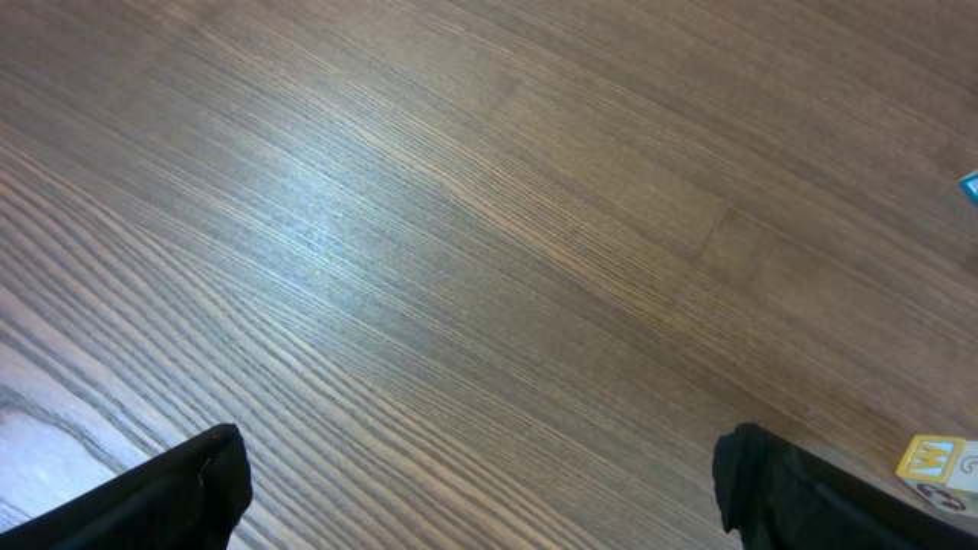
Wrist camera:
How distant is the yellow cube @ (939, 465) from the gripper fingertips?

0.316 m, roughly.

